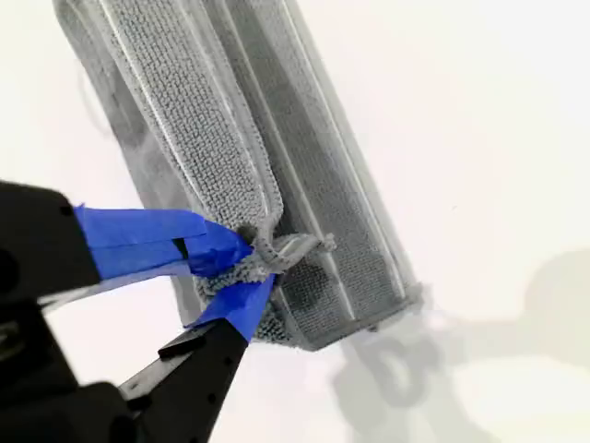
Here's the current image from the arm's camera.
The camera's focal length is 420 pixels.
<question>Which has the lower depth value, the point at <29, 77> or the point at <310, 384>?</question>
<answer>the point at <310, 384></answer>
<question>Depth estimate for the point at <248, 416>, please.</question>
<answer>approximately 25.1 cm</answer>
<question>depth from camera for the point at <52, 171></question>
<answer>approximately 33.2 cm</answer>
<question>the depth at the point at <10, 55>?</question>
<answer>approximately 33.0 cm</answer>
